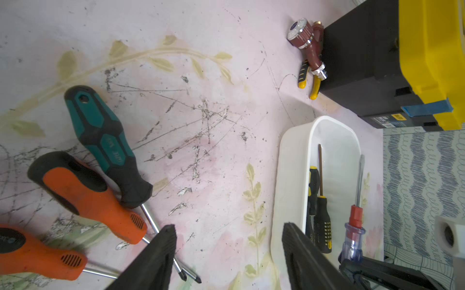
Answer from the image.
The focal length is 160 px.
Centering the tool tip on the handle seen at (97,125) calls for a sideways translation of 107mm left.
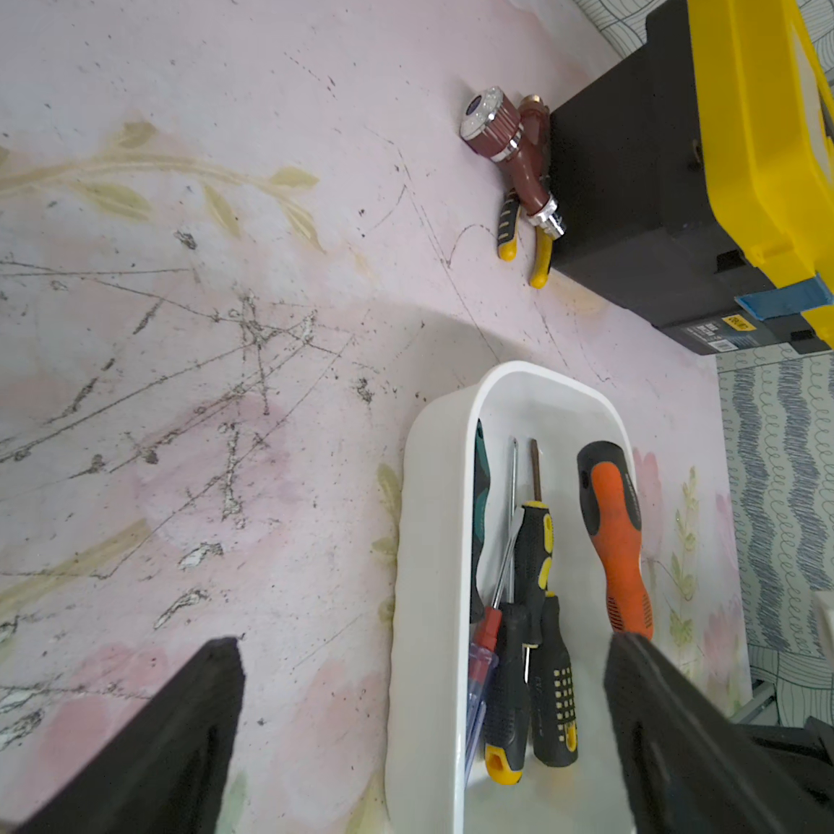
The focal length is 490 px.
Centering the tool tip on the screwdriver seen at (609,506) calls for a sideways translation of 102mm right.
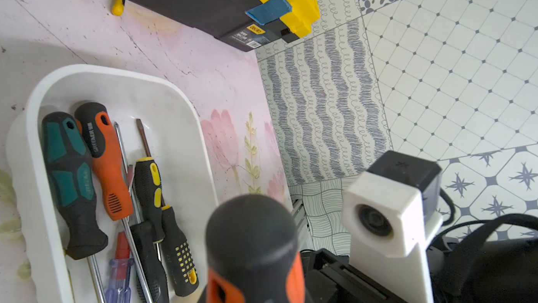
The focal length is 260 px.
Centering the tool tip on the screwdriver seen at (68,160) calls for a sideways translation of 140mm left.
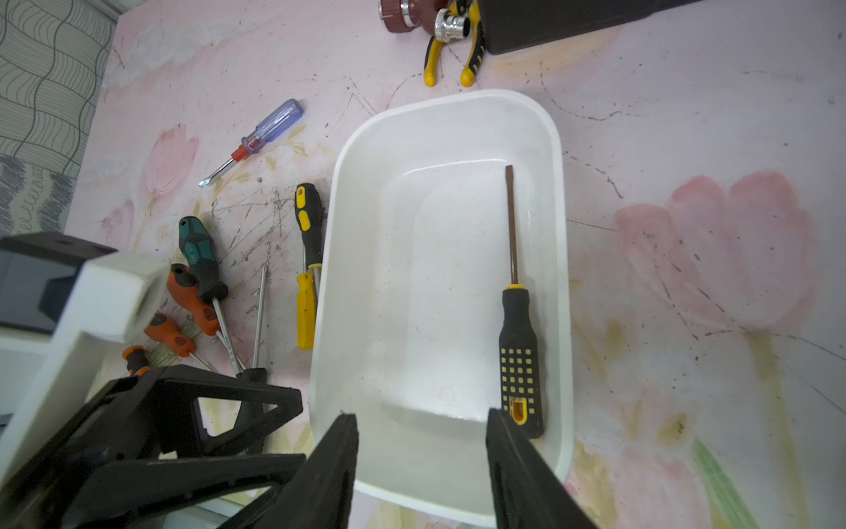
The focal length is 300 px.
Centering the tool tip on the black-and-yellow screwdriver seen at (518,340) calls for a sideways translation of 67mm right.
